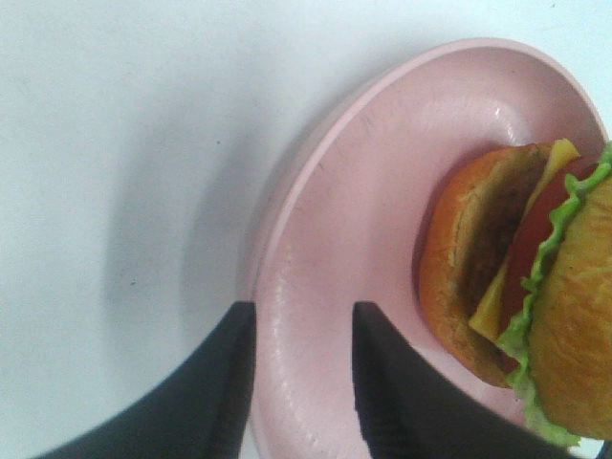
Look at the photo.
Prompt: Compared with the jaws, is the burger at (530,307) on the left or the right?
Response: Right.

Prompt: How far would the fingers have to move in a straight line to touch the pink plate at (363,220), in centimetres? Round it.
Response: 7 cm.

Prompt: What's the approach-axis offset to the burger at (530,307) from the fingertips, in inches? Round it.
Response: 1 in.

